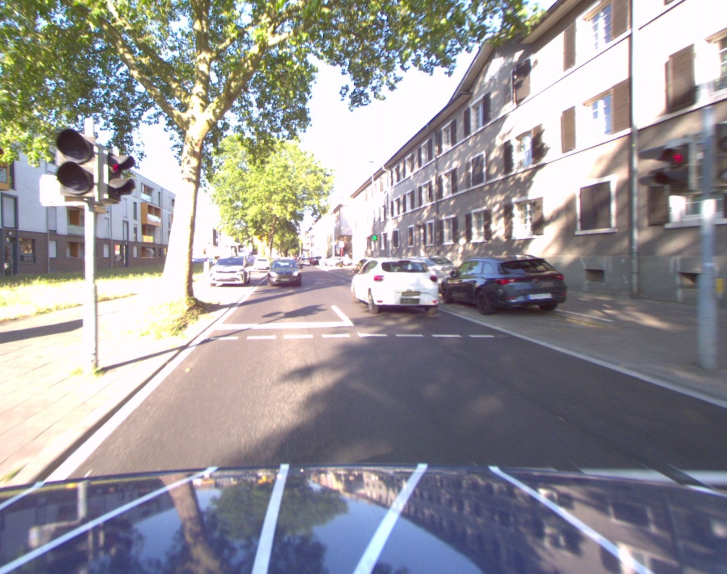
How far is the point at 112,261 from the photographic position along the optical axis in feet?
135

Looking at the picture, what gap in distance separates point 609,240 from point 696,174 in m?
8.83

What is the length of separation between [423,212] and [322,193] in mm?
25531

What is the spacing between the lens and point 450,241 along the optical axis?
1033 inches

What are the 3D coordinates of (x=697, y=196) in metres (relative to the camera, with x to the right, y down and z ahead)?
(3.99, -1.14, 5.85)

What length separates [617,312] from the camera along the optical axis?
11.6m

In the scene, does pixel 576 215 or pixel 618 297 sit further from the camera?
pixel 576 215

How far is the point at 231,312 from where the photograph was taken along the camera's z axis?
468 inches

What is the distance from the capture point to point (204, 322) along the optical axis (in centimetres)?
955

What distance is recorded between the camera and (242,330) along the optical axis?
29.8 ft

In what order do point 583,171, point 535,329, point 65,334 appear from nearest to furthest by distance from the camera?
point 65,334 → point 535,329 → point 583,171

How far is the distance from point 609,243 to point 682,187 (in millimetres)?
8925

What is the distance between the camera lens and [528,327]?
10030 millimetres

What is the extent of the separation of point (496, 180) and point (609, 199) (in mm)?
6692

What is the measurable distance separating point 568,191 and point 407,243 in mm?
19112

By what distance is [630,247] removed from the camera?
13275mm

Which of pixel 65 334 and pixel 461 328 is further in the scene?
pixel 461 328

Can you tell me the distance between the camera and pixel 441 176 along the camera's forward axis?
2660 cm

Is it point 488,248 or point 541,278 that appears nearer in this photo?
point 541,278

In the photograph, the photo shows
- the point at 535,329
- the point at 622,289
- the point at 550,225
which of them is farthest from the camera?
the point at 550,225

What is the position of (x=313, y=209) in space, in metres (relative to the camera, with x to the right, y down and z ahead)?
(-7.87, -11.57, 59.83)

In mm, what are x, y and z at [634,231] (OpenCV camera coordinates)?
(7356, -1623, 13052)

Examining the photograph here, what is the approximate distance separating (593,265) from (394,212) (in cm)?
2436
